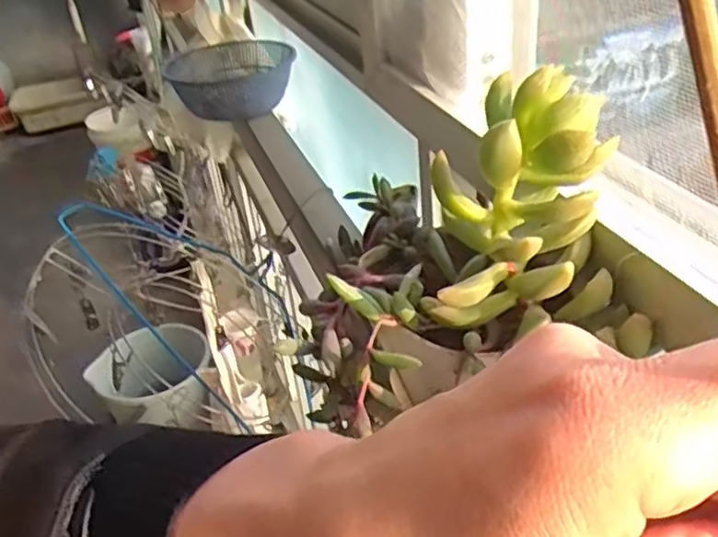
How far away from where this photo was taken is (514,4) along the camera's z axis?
1.291 ft

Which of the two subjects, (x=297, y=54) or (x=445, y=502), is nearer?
(x=445, y=502)

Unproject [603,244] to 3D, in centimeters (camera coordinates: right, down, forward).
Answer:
(9.2, -0.9, 26.3)

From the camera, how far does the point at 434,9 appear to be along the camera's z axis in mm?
367

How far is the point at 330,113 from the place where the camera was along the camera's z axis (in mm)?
1011

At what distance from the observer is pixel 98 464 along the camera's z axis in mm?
211

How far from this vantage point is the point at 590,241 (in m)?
0.261

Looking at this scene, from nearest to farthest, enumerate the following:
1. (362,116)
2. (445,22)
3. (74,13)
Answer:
(445,22) → (362,116) → (74,13)

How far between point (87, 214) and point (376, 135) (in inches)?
20.76

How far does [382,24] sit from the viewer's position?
43.7 cm

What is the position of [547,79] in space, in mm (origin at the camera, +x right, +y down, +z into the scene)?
(63, -63, 234)

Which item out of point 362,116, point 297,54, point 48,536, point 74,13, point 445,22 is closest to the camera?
point 48,536

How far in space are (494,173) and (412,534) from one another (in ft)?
0.464

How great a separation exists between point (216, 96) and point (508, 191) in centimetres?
63.3

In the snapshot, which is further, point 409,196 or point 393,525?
point 409,196

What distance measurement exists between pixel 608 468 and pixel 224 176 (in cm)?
120.9

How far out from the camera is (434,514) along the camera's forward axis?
0.426ft

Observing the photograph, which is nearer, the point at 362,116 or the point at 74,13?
the point at 362,116

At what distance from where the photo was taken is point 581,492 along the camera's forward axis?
11.3 cm

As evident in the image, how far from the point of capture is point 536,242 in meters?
0.236

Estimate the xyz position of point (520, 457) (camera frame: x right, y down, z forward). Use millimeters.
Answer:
(28, 33, 121)

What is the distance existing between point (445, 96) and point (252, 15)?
0.823 meters
